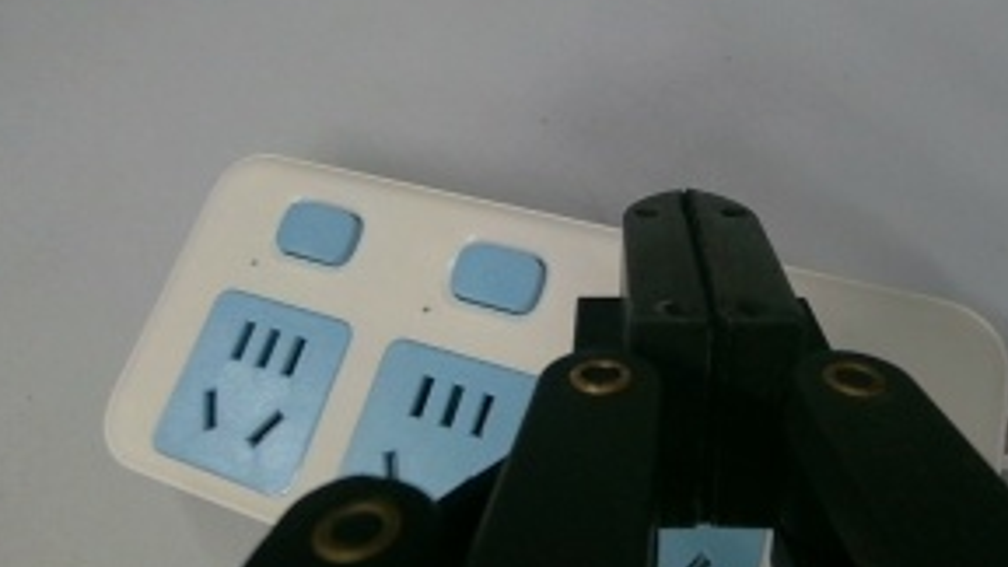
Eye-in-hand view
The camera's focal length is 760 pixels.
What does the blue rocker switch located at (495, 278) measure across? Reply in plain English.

I'd say 1.2 centimeters.

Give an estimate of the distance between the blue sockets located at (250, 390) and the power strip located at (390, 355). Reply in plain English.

Close to 3.0 centimeters.

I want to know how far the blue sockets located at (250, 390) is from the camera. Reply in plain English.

Roughly 15.0 centimeters.

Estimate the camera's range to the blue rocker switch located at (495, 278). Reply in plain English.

It's 14.8 centimeters away.

